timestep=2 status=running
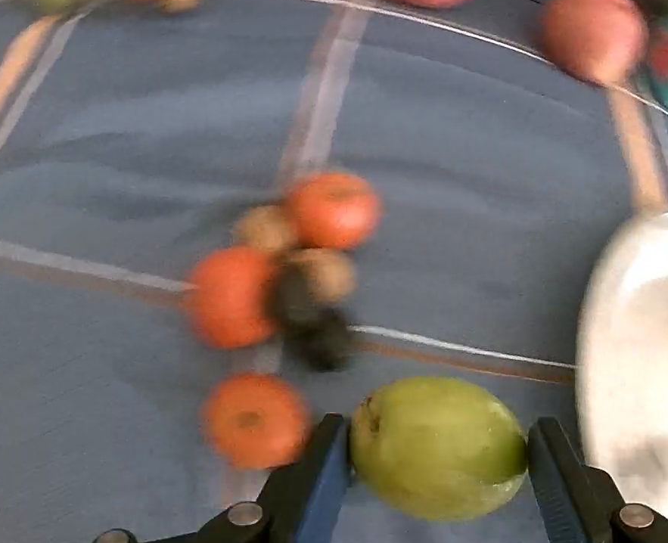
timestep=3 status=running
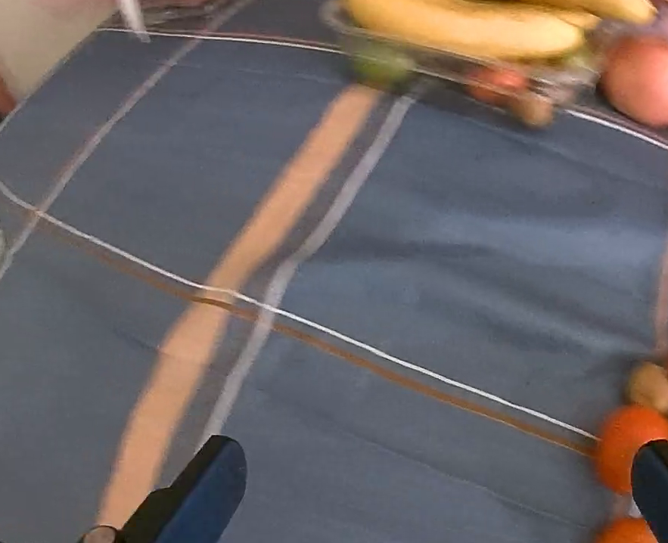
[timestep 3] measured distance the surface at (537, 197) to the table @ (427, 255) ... 3.0 inches
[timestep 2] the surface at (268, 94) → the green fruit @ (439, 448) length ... 8.1 inches
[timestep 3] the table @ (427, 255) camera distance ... 9.4 inches
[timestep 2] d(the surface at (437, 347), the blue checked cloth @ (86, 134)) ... 8.4 inches
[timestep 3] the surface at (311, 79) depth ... 13.1 inches
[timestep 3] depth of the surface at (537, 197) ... 9.7 inches
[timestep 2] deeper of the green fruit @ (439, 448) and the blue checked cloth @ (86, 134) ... The blue checked cloth
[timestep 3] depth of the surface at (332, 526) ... 7.1 inches
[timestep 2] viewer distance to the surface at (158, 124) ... 8.9 inches
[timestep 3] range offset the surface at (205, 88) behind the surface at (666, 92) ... 4.5 inches
